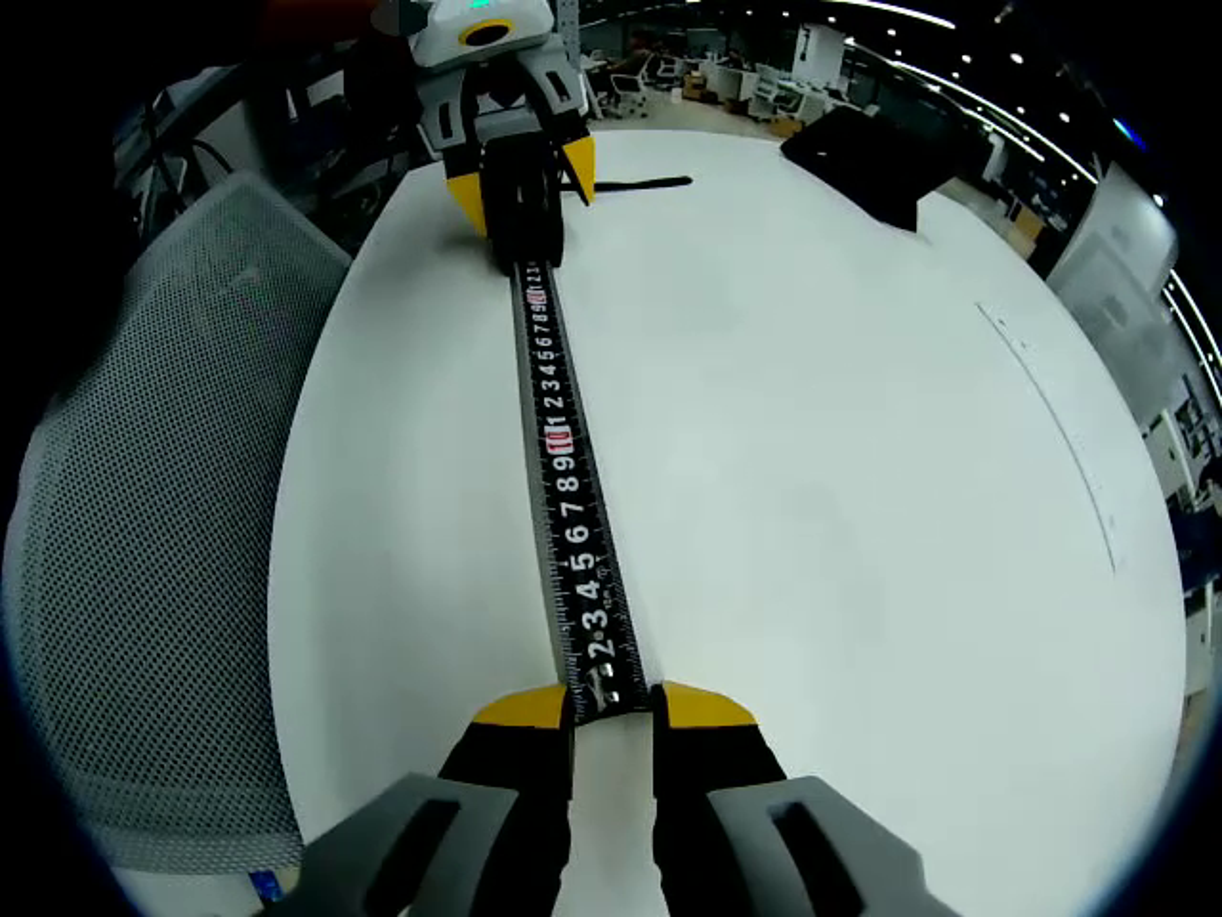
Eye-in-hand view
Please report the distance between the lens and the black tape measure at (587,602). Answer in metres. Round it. Maybe 0.13 metres.
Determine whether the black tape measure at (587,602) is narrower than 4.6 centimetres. Yes
